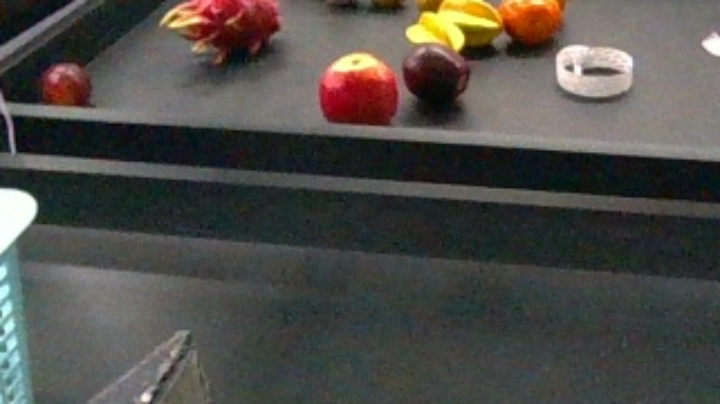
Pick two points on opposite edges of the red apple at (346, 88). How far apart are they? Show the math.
Physical size ≈ 9.1 cm
Opposite edges: (319, 88), (395, 88)
Size in pixels = 395 − 319 = 76 px
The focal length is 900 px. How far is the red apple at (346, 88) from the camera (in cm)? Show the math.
Depth = focal length × physical size ÷ size in pixels = 900 × 9.1 ÷ 76 = 107.8 cm
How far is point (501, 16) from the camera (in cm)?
130.2
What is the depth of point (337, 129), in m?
0.94
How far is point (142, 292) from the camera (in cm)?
81.1
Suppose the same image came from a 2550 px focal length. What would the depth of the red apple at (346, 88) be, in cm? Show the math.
Depth = focal length × physical size ÷ size in pixels = 2550 × 9.1 ÷ 76 = 305.3 cm
